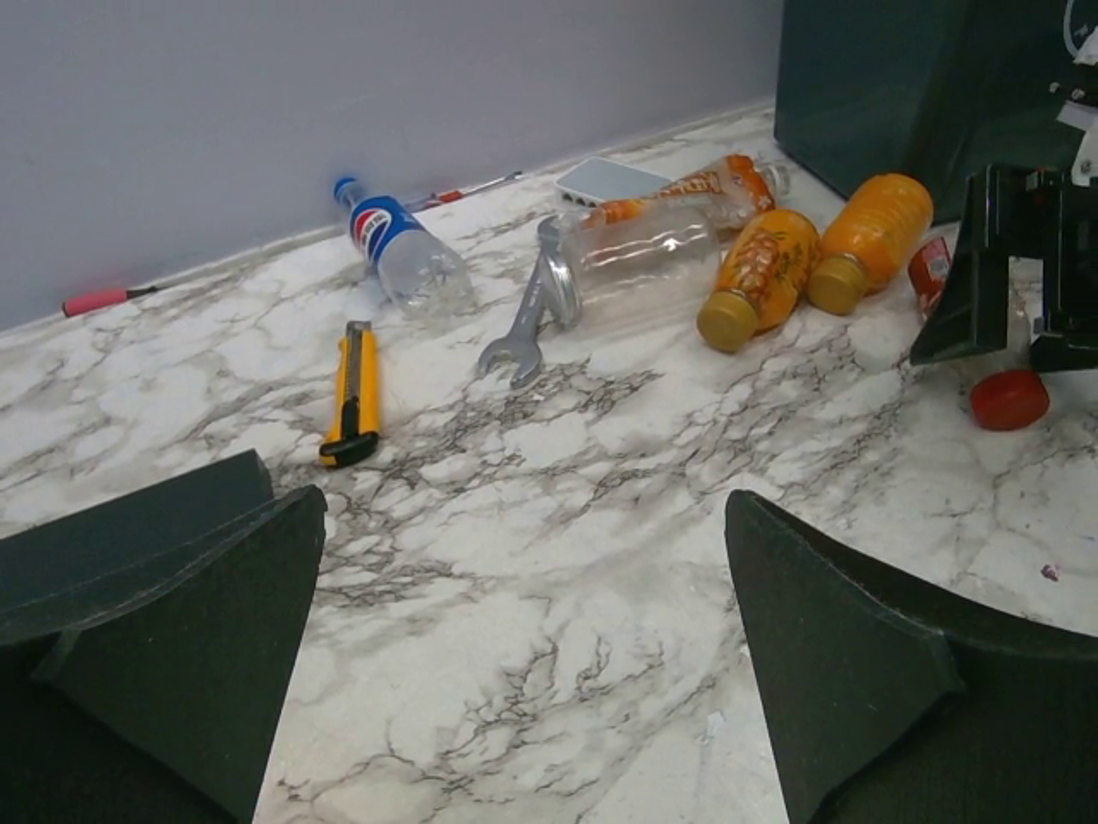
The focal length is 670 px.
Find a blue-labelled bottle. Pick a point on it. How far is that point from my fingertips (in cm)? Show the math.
Where the fingertips would meet: pixel (524, 505), depth ≈ 14.9 cm
Blue-labelled bottle: pixel (421, 273), depth ≈ 51.8 cm
Ahead = object depth - fingertip depth = 51.8 - 14.9 = 36.9 cm
Right of the fingertips ≈ -9.6 cm
Down from the fingertips ≈ -13.2 cm
Total distance = √(ahead² + right² + down²) = √(36.9² + (-9.6)² + (-13.2)²) = 40.3 cm
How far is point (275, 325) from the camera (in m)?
0.570
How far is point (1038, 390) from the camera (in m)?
0.409
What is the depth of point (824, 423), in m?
0.445
